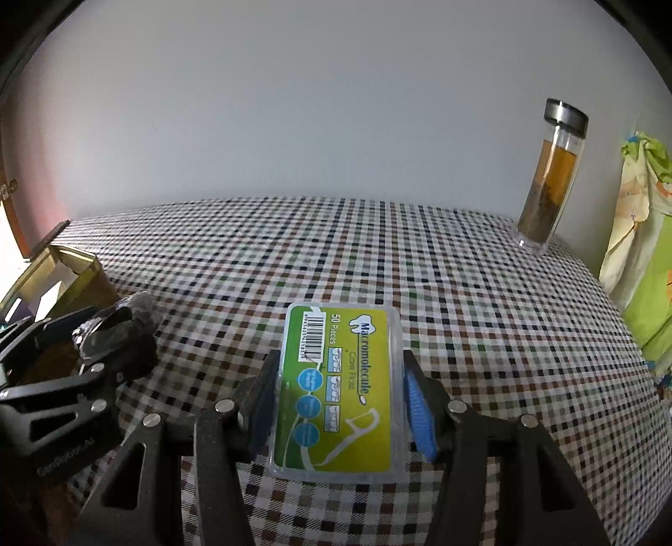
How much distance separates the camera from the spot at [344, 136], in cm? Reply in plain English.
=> In this image, the depth of the spot at [344, 136] is roughly 30.1 cm.
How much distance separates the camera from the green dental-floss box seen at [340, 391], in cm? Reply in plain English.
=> In this image, the depth of the green dental-floss box seen at [340, 391] is roughly 9.2 cm.
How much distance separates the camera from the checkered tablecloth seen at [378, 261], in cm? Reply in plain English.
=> In this image, the depth of the checkered tablecloth seen at [378, 261] is roughly 24.2 cm.
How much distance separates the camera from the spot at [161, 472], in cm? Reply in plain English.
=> In this image, the depth of the spot at [161, 472] is roughly 4.3 cm.
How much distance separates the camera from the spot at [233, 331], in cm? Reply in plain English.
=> In this image, the depth of the spot at [233, 331] is roughly 17.3 cm.
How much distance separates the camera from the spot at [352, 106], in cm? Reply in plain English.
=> In this image, the depth of the spot at [352, 106] is roughly 27.2 cm.
